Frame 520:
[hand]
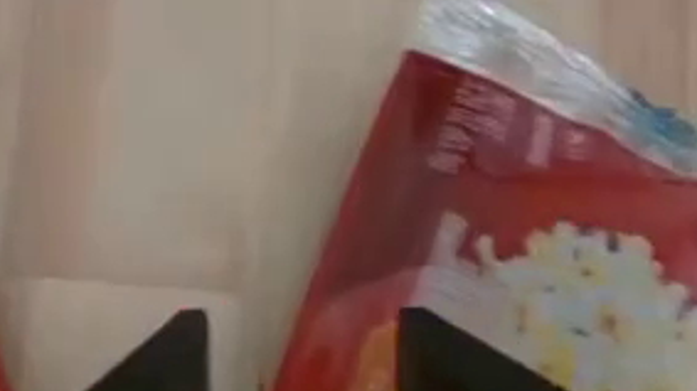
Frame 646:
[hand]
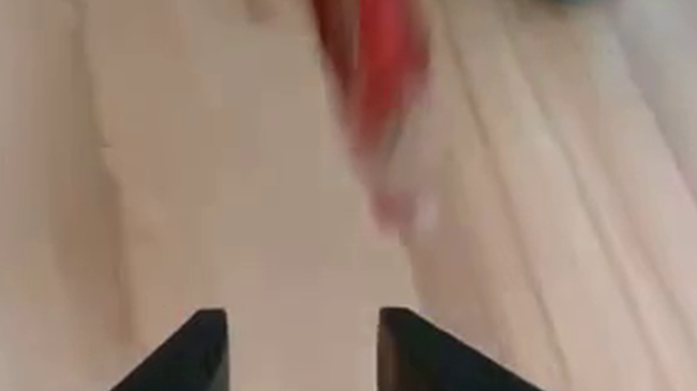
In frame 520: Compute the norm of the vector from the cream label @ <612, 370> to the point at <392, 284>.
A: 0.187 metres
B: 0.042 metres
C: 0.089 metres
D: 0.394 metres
B
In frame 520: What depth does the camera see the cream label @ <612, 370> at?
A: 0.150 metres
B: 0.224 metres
A
